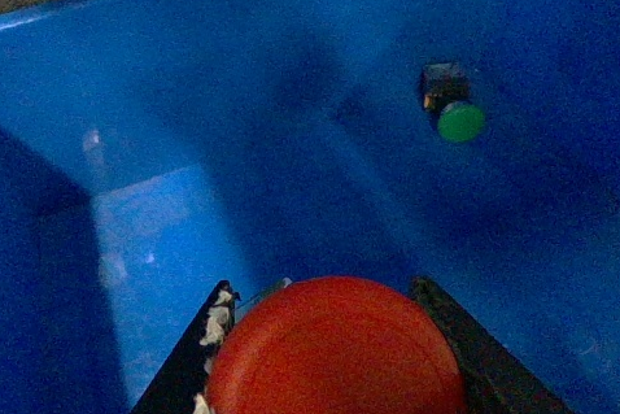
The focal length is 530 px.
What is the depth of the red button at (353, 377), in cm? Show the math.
Real span ≈ 3.6 cm
Endpoints: (209, 377), (462, 377)
Span in the image = 462 − 209 = 253 px
Depth = focal length × real span ÷ span in the image = 530 × 3.6 ÷ 253 = 7.5 cm
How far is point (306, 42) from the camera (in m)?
0.387
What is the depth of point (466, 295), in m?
0.349
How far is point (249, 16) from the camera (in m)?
0.352
